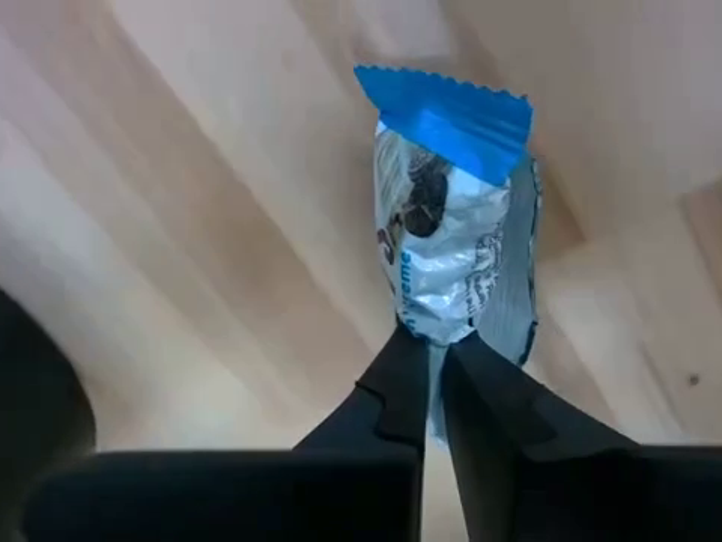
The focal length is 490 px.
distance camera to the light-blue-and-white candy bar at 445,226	79mm.
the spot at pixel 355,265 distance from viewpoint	114mm.
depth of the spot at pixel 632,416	110mm.
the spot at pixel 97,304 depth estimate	145mm.
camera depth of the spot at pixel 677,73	77mm.
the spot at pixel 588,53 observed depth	80mm.
